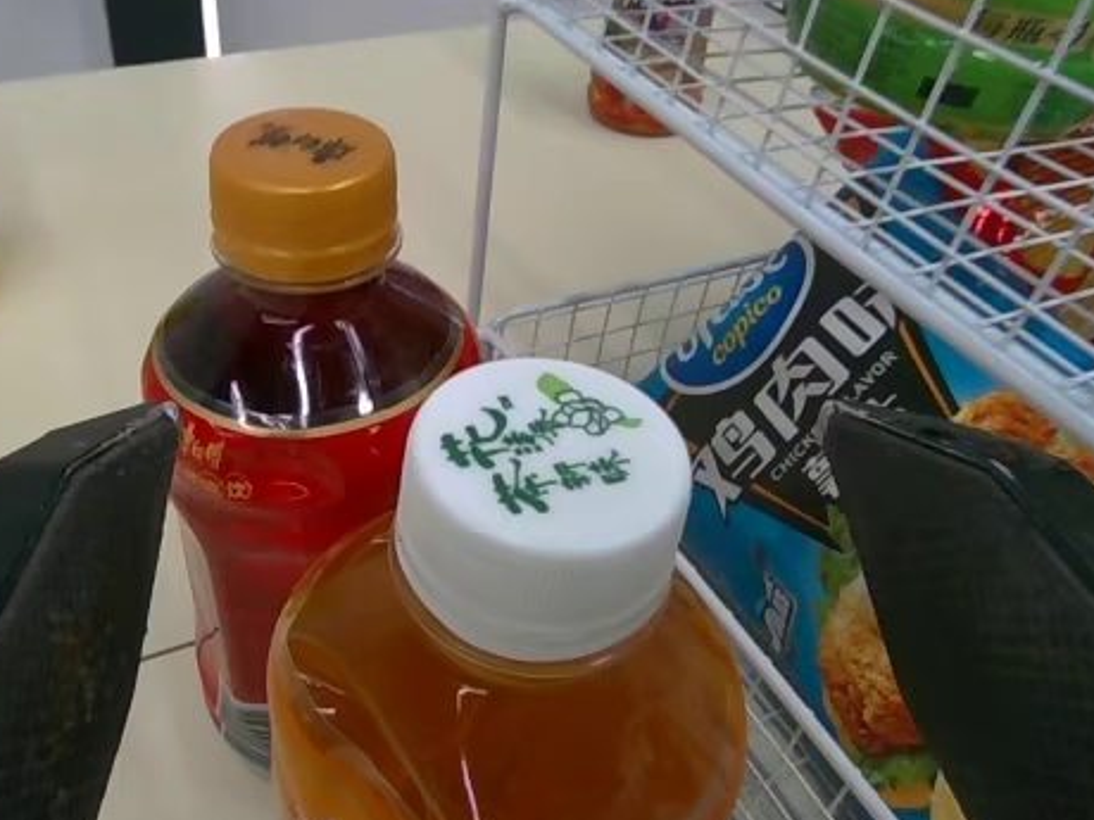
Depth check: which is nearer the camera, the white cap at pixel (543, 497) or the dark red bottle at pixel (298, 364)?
Closer: the white cap

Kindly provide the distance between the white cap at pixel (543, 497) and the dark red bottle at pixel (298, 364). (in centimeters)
About 7.3 cm.

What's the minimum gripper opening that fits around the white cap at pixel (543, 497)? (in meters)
0.028 m or so.

